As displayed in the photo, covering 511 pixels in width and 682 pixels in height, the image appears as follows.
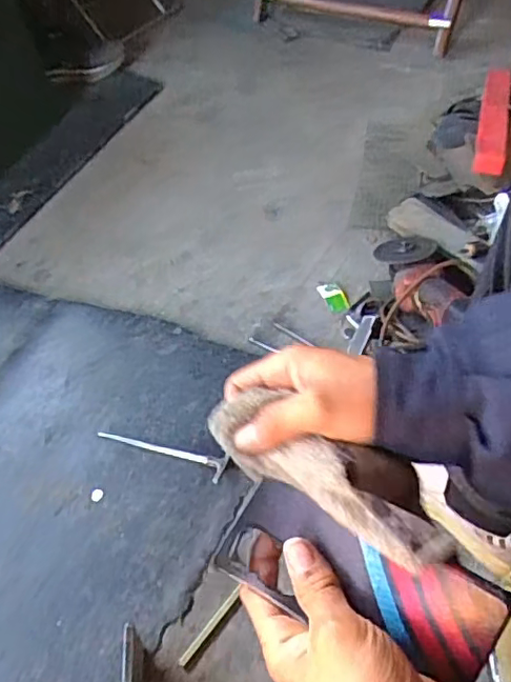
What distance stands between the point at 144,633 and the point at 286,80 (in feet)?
3.665

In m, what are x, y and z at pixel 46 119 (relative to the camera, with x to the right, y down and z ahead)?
(-0.407, -0.433, 1.230)

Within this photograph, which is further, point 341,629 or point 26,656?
point 26,656

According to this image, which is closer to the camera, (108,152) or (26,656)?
(26,656)

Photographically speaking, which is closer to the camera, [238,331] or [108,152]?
[238,331]

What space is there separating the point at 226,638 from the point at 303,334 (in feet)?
1.512

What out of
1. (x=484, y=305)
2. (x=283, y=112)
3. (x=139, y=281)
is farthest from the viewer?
(x=283, y=112)

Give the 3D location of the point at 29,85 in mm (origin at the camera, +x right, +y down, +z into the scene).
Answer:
(-427, -484, 1197)

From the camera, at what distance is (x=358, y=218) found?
1.096 m

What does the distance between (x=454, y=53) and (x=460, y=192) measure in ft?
1.433

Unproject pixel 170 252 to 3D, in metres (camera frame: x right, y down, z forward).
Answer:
(-0.150, -0.158, 1.103)

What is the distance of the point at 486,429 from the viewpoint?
329mm

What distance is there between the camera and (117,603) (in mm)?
722

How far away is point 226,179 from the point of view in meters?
1.231

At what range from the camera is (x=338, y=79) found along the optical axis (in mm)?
1302

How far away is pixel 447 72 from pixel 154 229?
2.234 ft

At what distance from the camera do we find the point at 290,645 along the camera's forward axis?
335 millimetres

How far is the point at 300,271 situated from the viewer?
1.047 meters

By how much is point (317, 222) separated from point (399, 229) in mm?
161

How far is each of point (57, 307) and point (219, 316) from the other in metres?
0.267

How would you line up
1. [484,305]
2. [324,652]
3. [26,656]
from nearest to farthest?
[324,652] < [484,305] < [26,656]

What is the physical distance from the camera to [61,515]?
2.623 feet

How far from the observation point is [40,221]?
112.6cm
